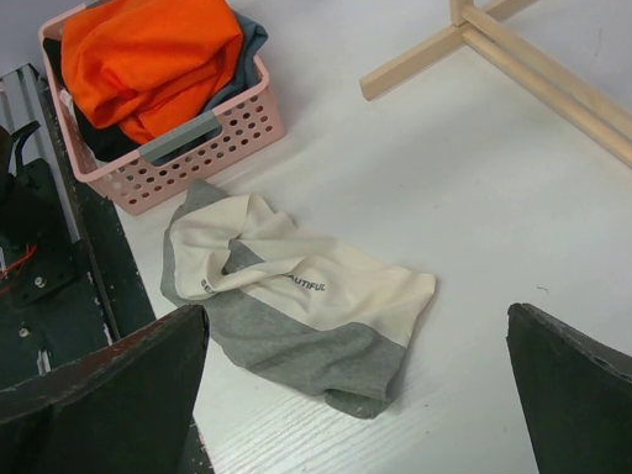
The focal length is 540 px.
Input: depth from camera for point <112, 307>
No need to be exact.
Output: About 55 cm
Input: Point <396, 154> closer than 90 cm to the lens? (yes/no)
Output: Yes
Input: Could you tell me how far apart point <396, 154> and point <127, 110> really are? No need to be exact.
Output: About 28 cm
